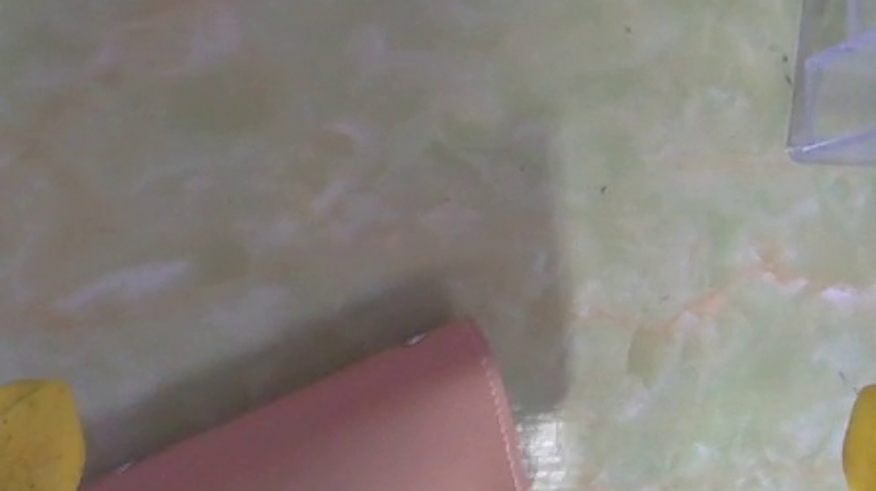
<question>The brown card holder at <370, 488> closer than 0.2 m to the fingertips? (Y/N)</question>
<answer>Y</answer>
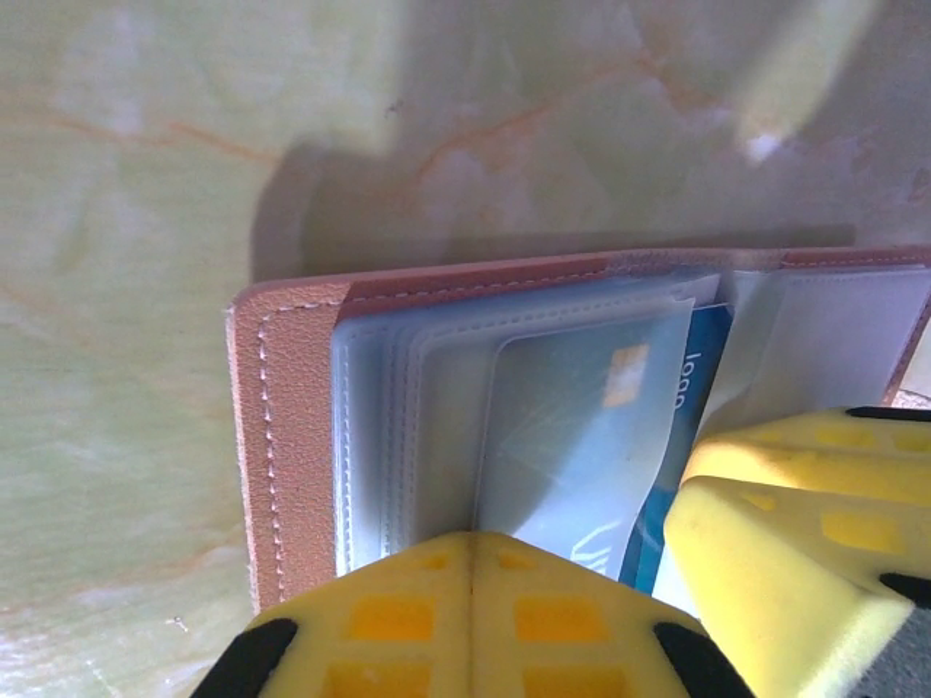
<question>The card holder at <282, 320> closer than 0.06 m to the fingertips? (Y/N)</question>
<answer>Y</answer>
